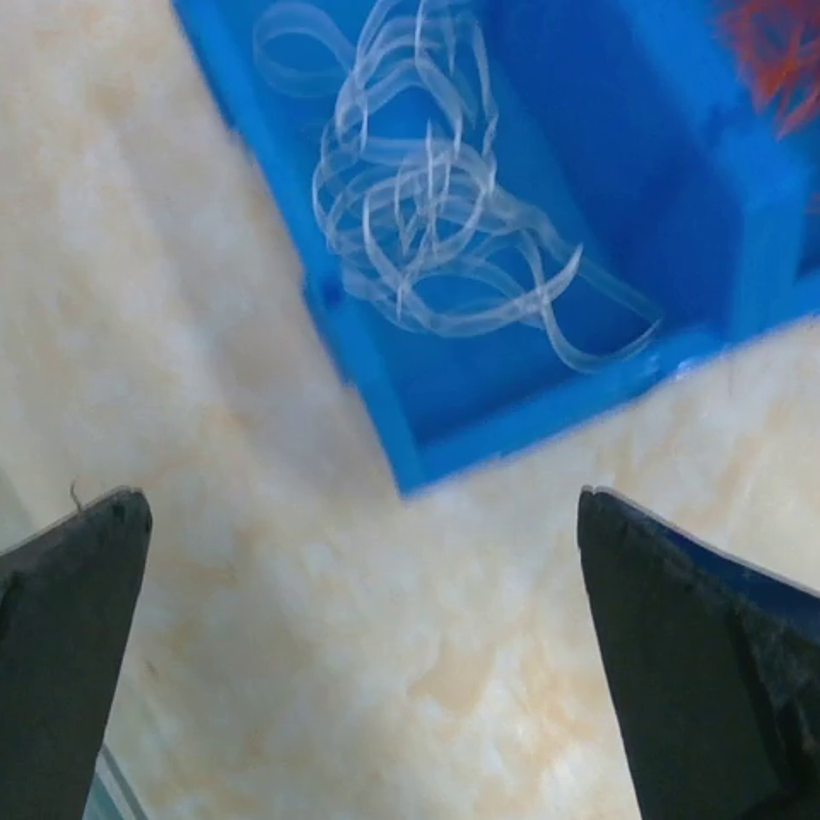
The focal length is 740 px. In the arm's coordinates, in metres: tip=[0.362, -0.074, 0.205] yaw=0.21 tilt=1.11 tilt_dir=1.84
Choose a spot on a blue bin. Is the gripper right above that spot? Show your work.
Blue bin: pixel (653, 163)
Spot straight below the gripper: (411, 552)
Error right in the image ≈ 0.100 m
Error up in the image ≈ 0.142 m
Image right, in the arm's axes = (cos(yaw), sin(yaw)) = (cos(0.21), sin(0.21)) = (0.978, 0.208)
Image up, in the arm's axes = (-sin(yaw), cos(yaw)) = (-0.208, 0.978)
Move = error right × image right + error up × image up = 0.100 × (0.978, 0.208) + 0.142 × (-0.208, 0.978) = (0.068, 0.160) m
Goal = tip + move = (0.362, -0.074) + (0.068, 0.160) = (0.430, 0.086) m
Length of the move = √(0.068² + 0.160²) = 0.174 m
Lined up (within 0.02 m)? 0.174 ≥ 0.02, so no
